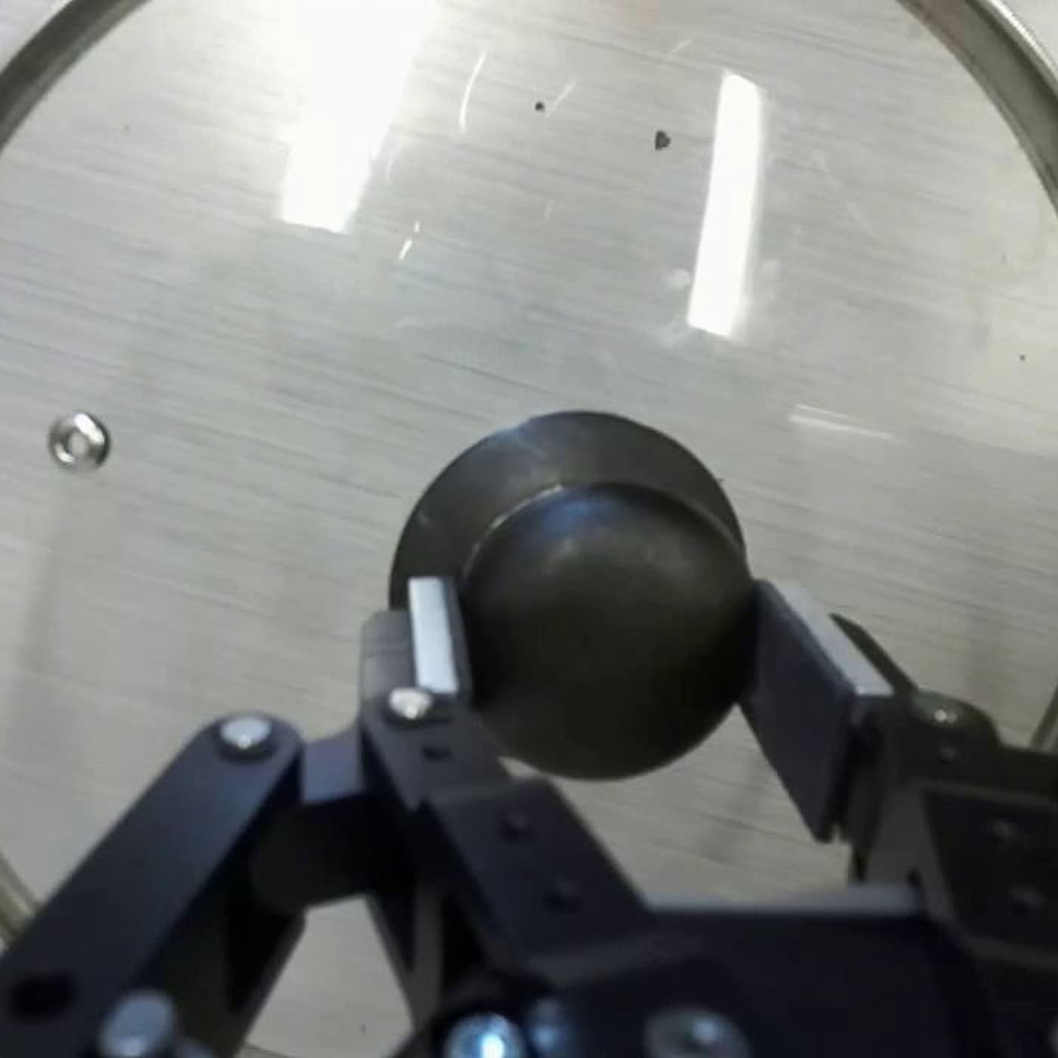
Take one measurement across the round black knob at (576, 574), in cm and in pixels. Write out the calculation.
True size ~ 5.7 cm
Edges: (477, 443), (703, 740)
Apparent size = sqrt((703 - 477)**2 + (740 - 443)**2) = 373 px
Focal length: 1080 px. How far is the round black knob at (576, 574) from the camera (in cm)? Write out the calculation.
Distance = focal length * true size / apparent size = 1080 * 5.7 / 373 = 16.5 cm
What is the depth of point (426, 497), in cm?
17.3
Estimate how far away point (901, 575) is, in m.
0.27
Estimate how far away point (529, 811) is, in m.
0.10
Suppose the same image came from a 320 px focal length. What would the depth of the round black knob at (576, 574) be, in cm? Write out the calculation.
Distance = focal length * true size / apparent size = 320 * 5.7 / 373 = 4.9 cm
